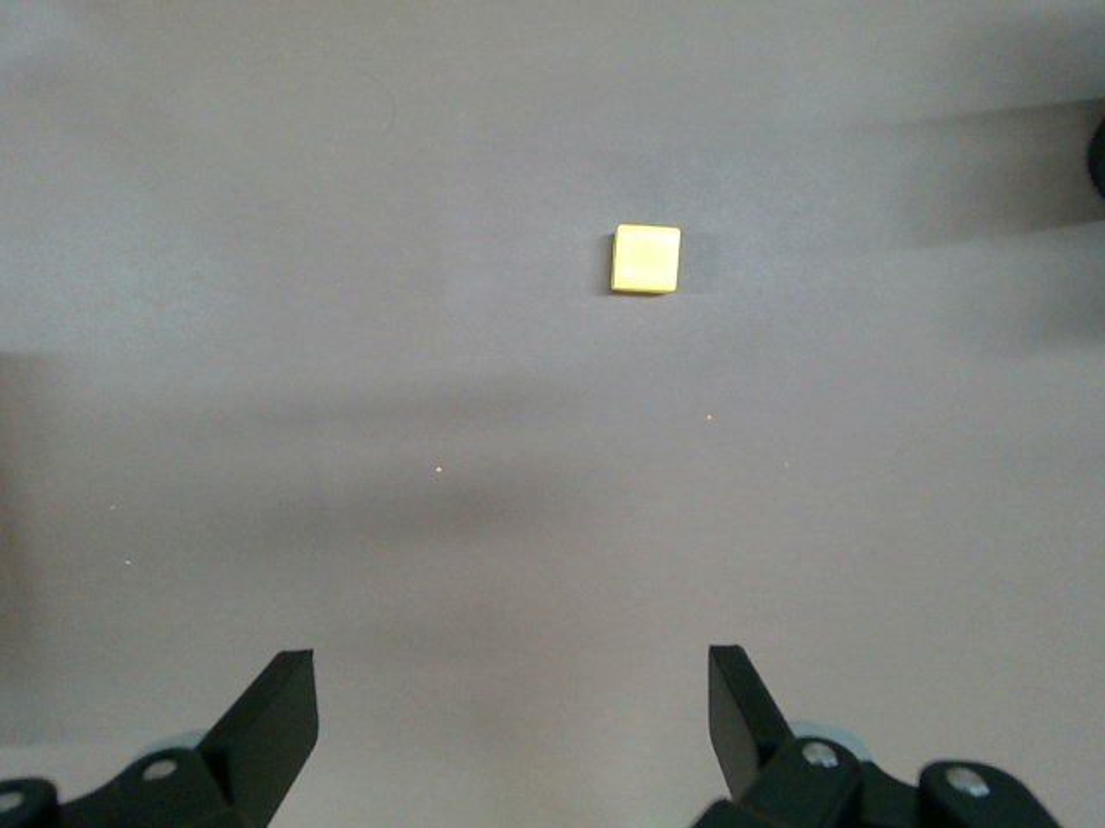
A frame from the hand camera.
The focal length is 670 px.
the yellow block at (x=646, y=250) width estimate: 5.2 centimeters
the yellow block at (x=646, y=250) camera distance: 53.0 centimeters
